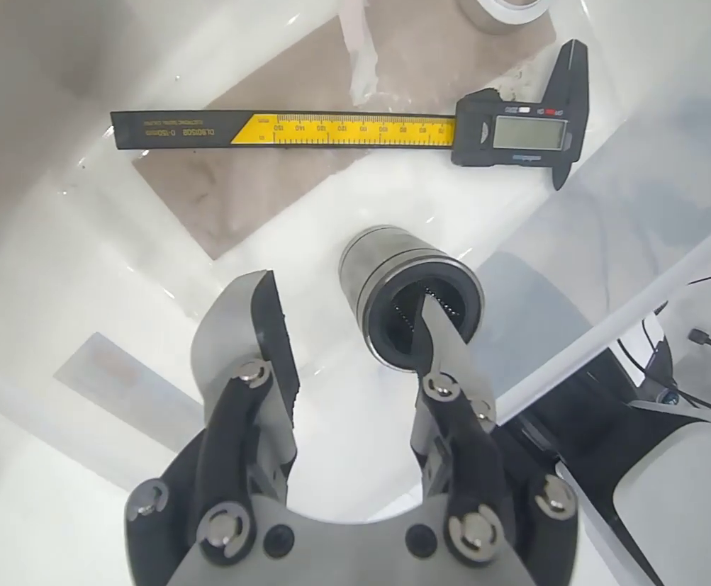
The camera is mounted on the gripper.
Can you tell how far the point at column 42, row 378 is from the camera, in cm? 18.8 cm.
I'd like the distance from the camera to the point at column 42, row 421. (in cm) 19.6 cm.
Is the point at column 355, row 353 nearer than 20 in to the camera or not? Yep.
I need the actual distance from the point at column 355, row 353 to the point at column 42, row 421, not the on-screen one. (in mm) 202 mm.
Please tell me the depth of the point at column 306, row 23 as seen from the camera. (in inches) 6.1 in.
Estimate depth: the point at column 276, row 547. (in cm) 6.0 cm.
